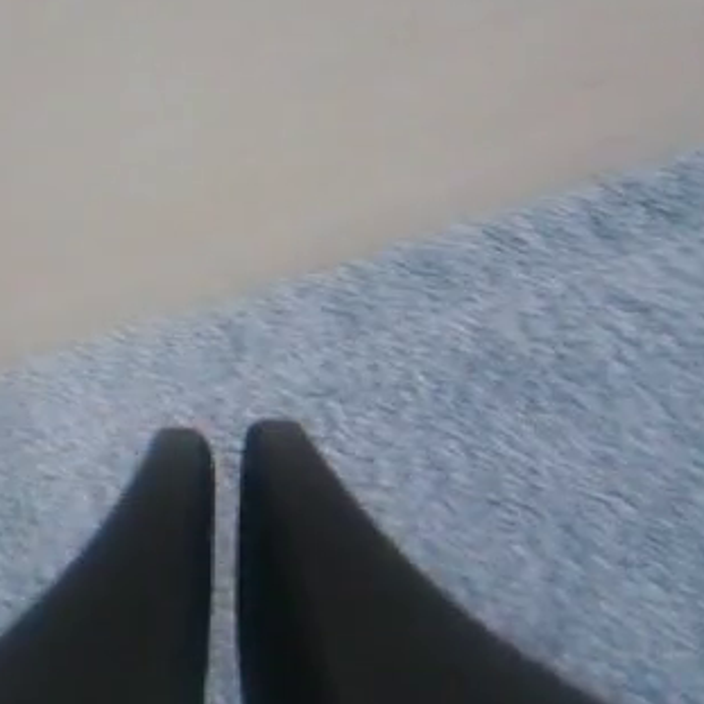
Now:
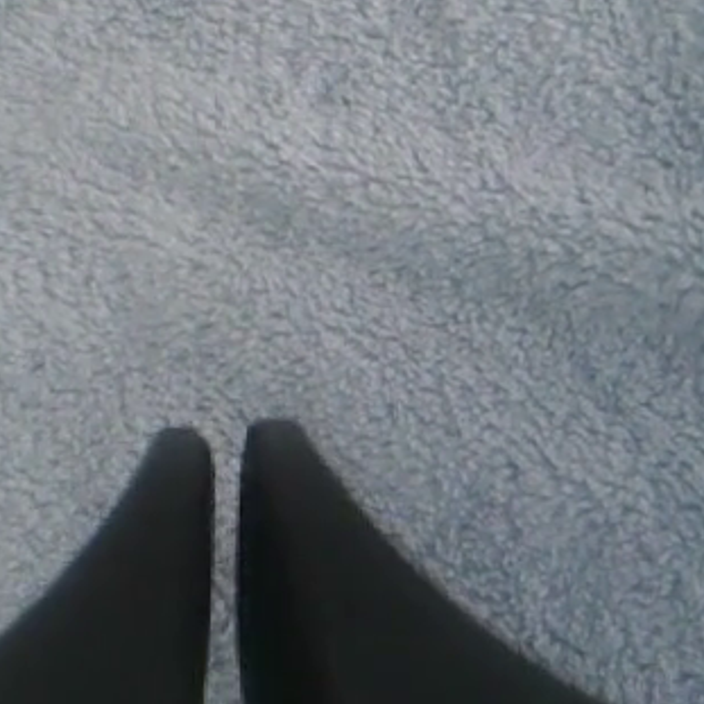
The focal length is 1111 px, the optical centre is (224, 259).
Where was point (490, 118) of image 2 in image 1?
out of view
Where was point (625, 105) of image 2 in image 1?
out of view
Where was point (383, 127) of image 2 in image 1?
out of view
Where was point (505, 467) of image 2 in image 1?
out of view
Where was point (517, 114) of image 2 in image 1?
out of view
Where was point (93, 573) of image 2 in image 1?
on the gripper
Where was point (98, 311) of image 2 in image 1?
out of view
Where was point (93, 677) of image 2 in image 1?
on the gripper
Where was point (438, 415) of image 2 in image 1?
out of view
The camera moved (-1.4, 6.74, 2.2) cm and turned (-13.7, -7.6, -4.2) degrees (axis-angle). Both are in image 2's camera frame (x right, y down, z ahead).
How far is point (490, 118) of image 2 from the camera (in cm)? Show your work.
Same point in image 1: out of view, so can't triangulate
Depth ≈ 20.5 cm
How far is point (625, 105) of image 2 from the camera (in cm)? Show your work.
Same point in image 1: out of view, so can't triangulate
Depth ≈ 19.9 cm
